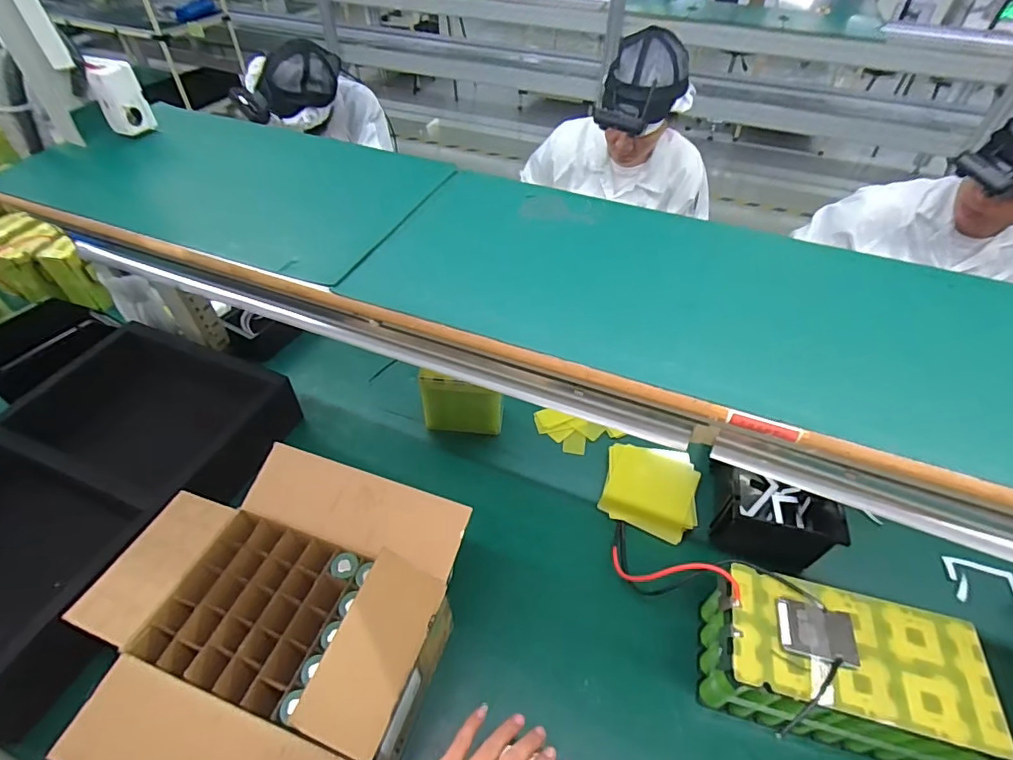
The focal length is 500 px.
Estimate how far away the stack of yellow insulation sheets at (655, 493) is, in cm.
85.3
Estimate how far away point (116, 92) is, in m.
0.732
